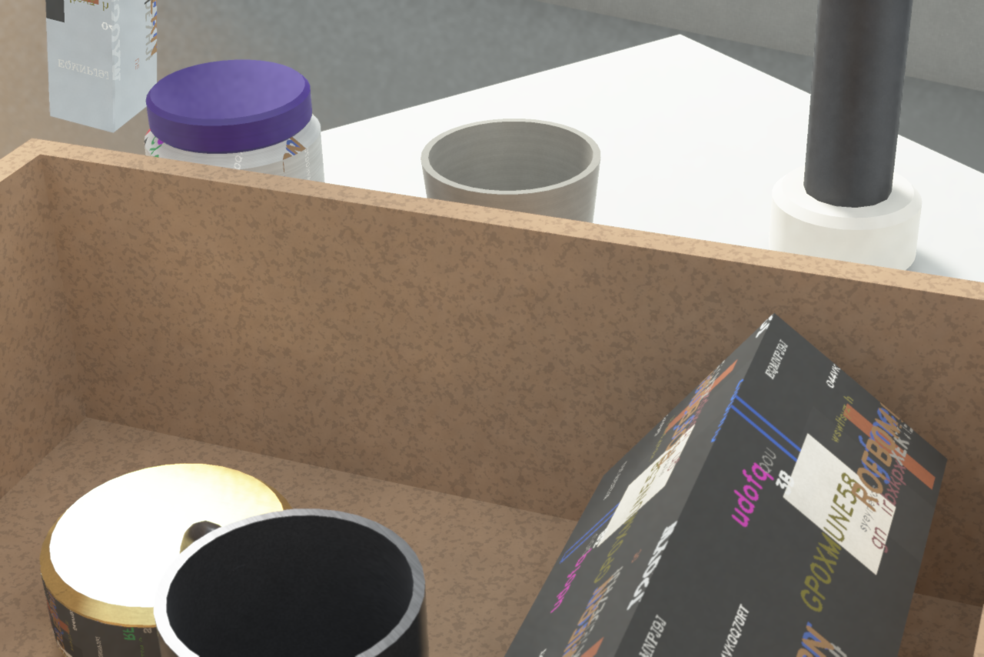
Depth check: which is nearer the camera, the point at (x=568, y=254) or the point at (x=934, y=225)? point at (x=568, y=254)
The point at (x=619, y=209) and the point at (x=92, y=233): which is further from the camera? point at (x=619, y=209)
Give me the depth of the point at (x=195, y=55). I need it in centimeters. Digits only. 350
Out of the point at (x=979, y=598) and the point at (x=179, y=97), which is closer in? point at (x=979, y=598)
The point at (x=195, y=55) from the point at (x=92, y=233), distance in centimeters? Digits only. 297
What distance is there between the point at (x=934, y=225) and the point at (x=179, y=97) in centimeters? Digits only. 37
